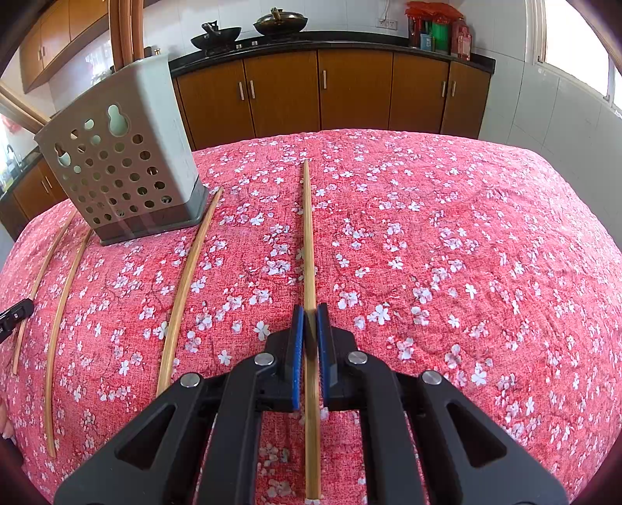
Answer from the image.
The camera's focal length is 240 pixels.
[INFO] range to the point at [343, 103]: 113.8 centimetres
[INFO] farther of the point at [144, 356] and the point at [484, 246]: the point at [484, 246]
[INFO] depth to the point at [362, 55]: 91.4 centimetres
